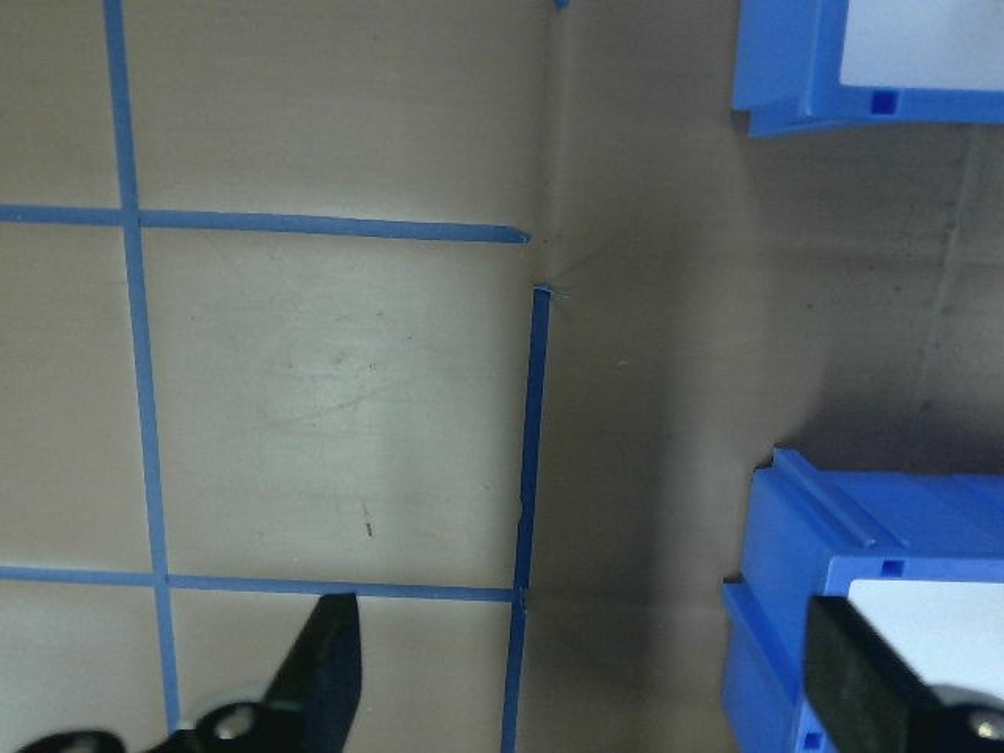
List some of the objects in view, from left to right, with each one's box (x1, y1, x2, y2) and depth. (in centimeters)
- blue plastic bin: [723, 450, 1004, 753], 37.1 cm
- blue plastic bin: [733, 0, 1004, 136], 31.7 cm

